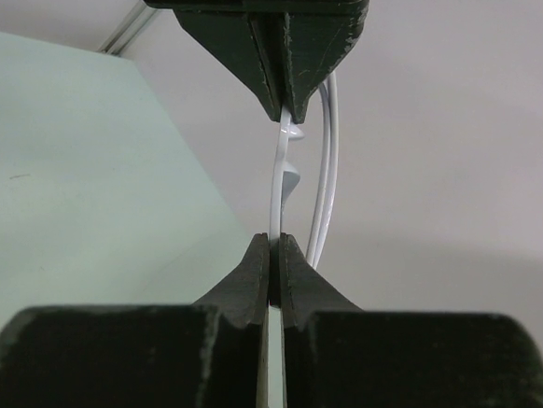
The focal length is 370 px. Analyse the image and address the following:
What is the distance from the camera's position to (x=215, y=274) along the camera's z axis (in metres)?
0.625

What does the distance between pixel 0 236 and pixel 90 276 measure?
0.103m

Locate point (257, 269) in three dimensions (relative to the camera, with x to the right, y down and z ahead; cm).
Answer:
(-0.4, 1.8, 10.2)

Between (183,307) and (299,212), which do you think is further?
(299,212)

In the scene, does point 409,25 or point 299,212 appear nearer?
point 409,25

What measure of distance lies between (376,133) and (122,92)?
490 mm

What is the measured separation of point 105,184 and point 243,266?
19.67 inches

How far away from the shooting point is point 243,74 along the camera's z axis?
13.6 cm

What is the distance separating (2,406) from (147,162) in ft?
2.157

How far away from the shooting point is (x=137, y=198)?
57.9 cm

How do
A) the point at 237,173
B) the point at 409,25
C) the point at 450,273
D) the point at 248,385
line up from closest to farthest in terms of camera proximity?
1. the point at 248,385
2. the point at 409,25
3. the point at 450,273
4. the point at 237,173

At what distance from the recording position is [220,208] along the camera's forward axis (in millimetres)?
759

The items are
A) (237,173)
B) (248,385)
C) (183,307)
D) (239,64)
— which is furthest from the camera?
(237,173)

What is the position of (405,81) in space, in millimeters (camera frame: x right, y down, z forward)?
(234, -214, 630)

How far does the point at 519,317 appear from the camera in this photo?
647 millimetres

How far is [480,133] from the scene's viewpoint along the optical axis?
606mm

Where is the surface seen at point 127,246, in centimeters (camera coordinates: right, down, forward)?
(-20.1, 6.0, 51.1)

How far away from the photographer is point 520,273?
63.1 centimetres

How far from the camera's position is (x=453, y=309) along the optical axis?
26.91 inches

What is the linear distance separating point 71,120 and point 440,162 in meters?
0.614

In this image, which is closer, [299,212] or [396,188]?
[396,188]

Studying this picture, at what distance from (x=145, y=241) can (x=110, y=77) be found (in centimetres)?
36.4

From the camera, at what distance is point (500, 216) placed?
62.3cm
